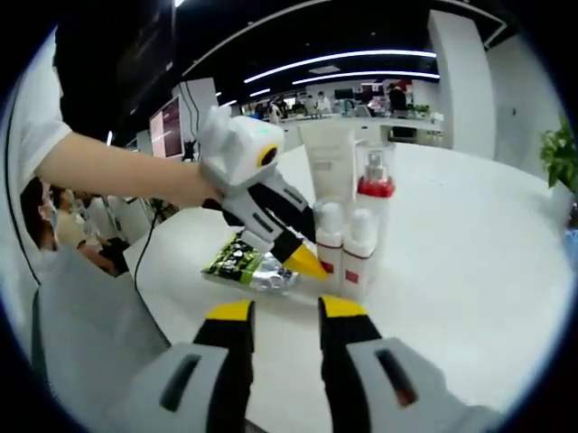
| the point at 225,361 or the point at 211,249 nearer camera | The point at 225,361 |
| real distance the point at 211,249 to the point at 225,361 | 12.5 inches |
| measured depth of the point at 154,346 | 6.2 inches |
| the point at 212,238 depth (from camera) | 14.7 inches |
